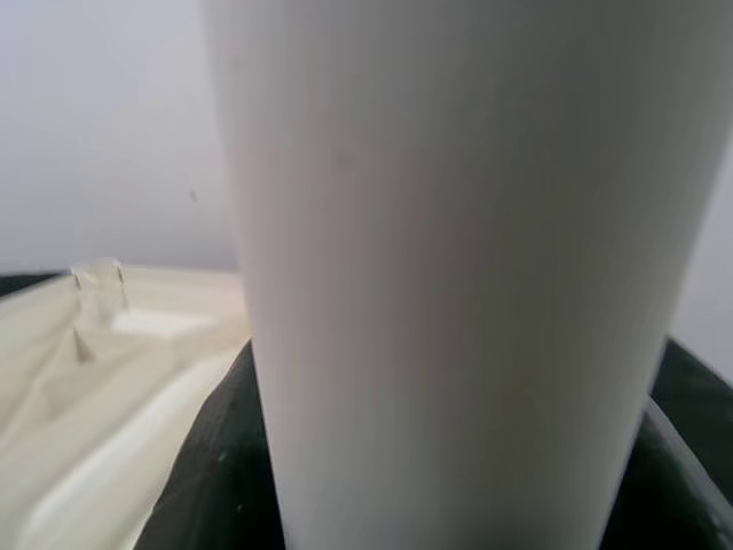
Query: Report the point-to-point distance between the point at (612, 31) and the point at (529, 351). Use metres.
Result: 0.031 m
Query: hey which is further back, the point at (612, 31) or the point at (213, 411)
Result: the point at (213, 411)
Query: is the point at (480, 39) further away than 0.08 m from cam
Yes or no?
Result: no
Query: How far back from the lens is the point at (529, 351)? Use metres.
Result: 0.050 m
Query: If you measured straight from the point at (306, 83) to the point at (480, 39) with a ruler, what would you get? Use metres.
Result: 0.016 m
